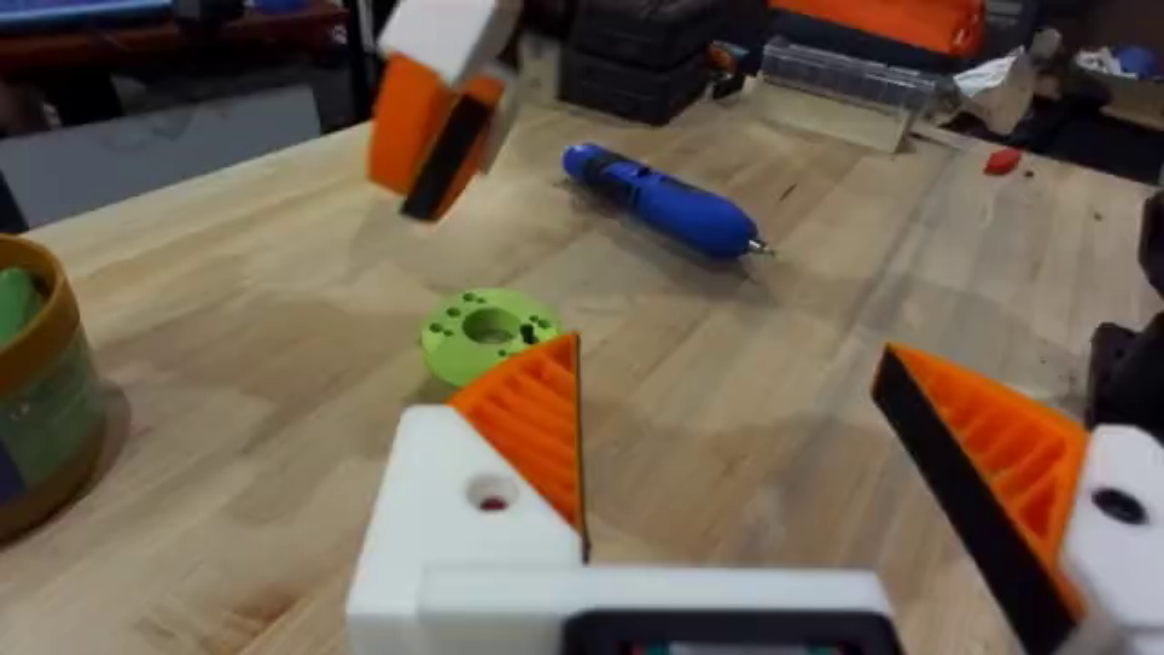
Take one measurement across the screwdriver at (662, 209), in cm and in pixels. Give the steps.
Actual span ≈ 4.6 cm
Endpoints: (654, 229), (676, 179)
Apparent span = √((676 - 654)² + (229 - 179)²) = 55 px
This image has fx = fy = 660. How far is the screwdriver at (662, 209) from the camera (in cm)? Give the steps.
Depth = focal length × actual span / apparent span = 660 × 4.6 / 55 = 55.2 cm
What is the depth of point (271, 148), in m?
1.519
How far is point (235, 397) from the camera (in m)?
0.388
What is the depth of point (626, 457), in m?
0.378
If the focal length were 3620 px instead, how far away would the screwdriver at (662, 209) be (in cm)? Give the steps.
Depth = focal length × actual span / apparent span = 3620 × 4.6 / 55 = 302.8 cm
